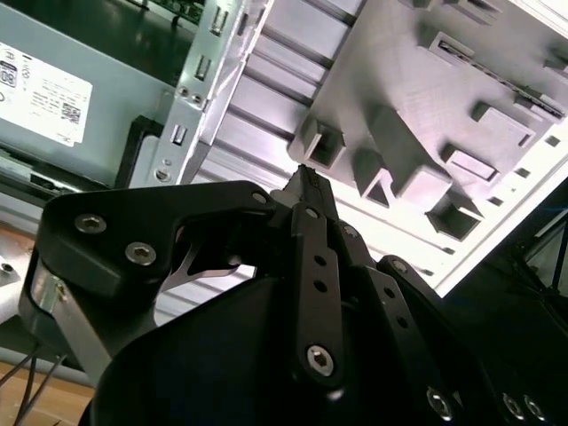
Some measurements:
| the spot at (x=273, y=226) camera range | 0.12 m |
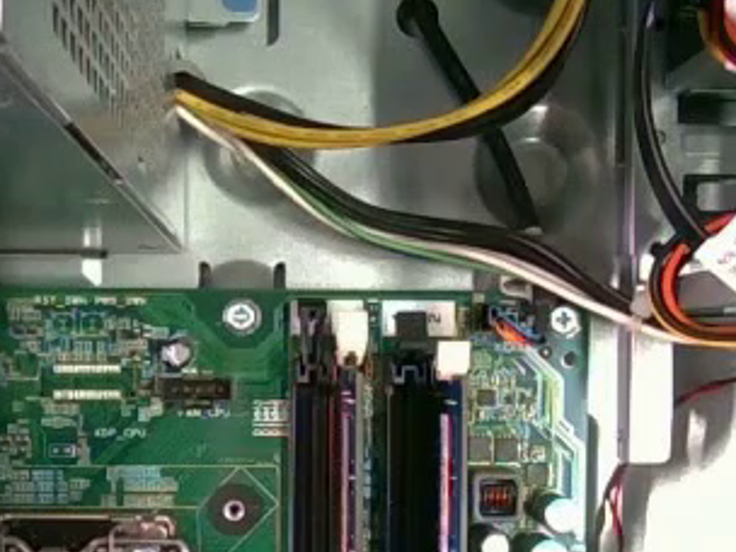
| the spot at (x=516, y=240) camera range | 0.22 m |
